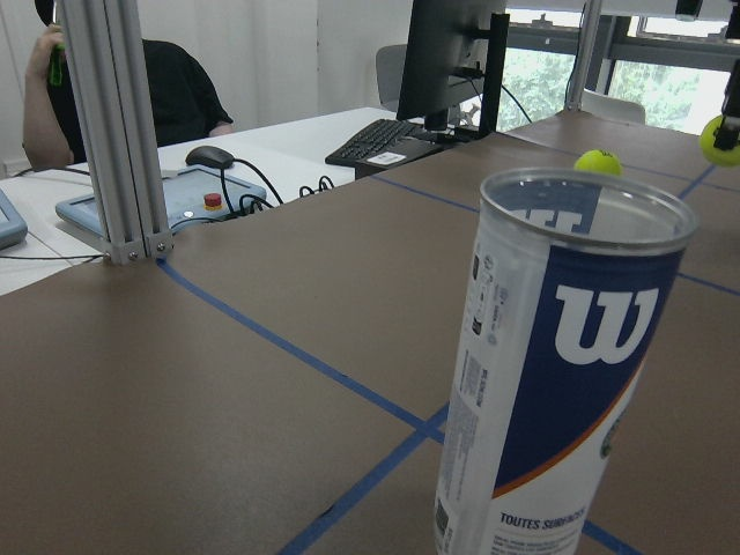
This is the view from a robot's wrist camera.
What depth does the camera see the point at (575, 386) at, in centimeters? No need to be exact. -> I'd say 20 centimeters.
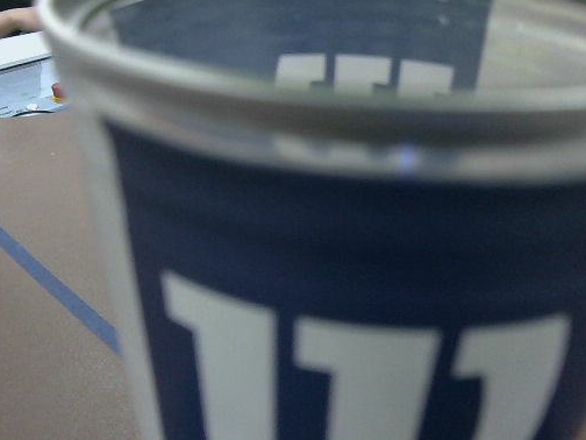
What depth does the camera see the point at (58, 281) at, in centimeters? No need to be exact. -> I'd say 34 centimeters.
